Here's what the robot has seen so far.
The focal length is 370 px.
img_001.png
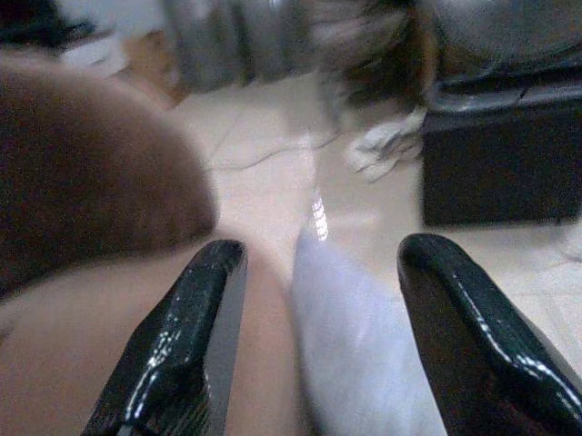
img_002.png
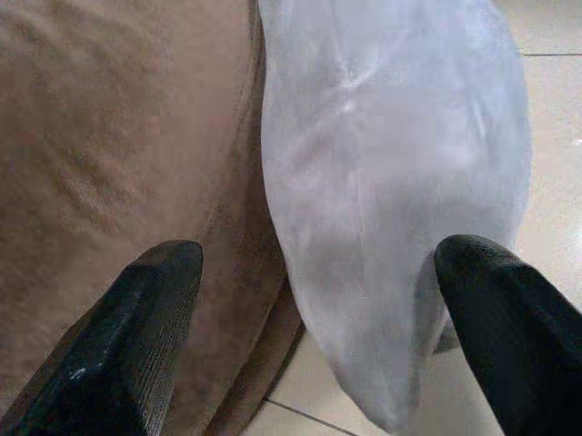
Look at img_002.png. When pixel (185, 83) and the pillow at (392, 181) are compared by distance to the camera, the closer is the pillow at (392, 181).
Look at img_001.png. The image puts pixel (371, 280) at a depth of 0.468 metres.
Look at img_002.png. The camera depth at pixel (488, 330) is 0.076 metres.
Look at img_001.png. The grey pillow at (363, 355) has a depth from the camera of 0.370 metres.
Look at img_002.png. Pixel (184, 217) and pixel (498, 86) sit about 0.148 metres from each other.
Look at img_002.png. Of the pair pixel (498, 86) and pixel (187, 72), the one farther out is pixel (187, 72).
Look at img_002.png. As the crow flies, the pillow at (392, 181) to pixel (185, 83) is 0.134 metres.
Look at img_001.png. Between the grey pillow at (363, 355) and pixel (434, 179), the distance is 0.669 metres.
